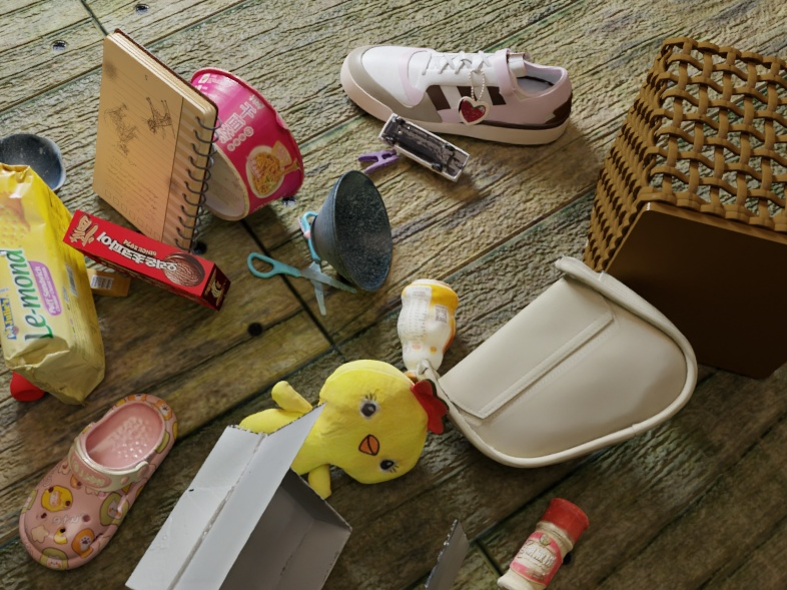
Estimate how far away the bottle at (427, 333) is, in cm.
99.2
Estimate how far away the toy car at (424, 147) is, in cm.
112.9
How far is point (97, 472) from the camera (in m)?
0.864
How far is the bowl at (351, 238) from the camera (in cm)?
103.5
